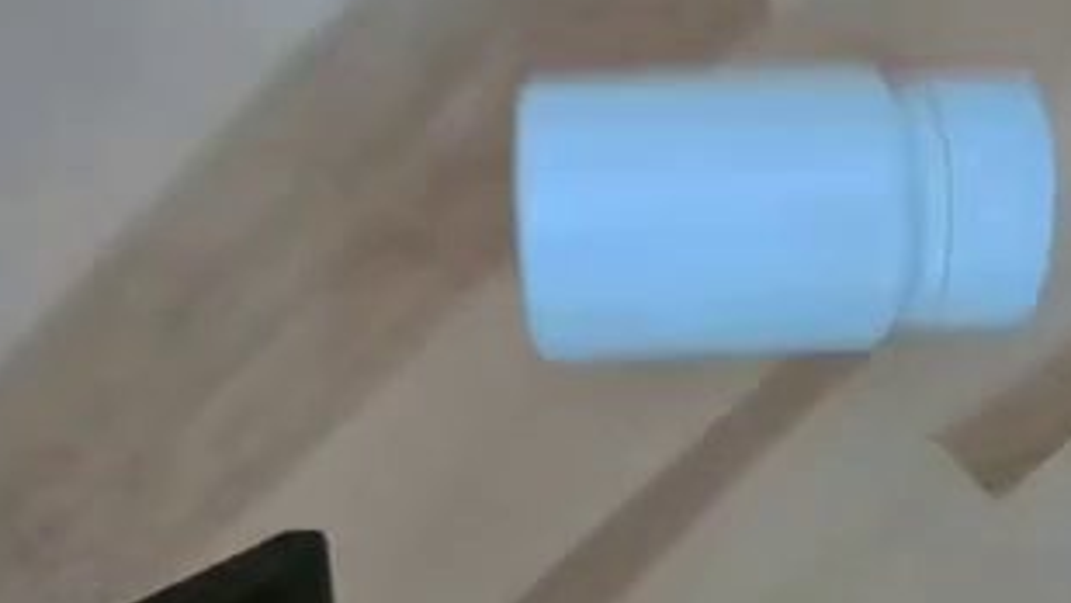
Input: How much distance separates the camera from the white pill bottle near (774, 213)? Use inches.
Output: 5.9
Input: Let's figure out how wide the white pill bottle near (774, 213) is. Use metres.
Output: 0.039
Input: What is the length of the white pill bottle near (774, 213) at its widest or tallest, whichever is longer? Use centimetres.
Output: 7.2
